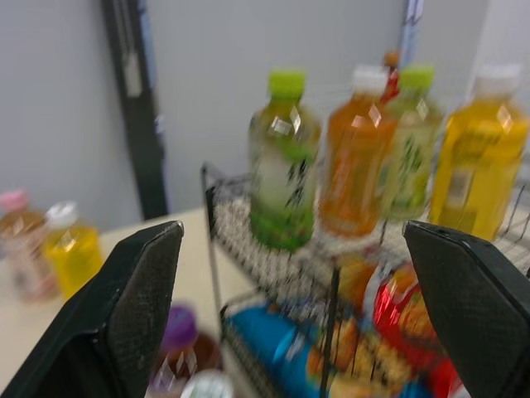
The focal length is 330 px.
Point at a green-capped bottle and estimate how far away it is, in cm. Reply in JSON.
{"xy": [284, 130], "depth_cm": 26.1}
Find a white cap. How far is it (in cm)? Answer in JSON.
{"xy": [63, 215], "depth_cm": 37.6}
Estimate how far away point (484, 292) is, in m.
0.07
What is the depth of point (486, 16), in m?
0.73
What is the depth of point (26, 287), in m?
0.44
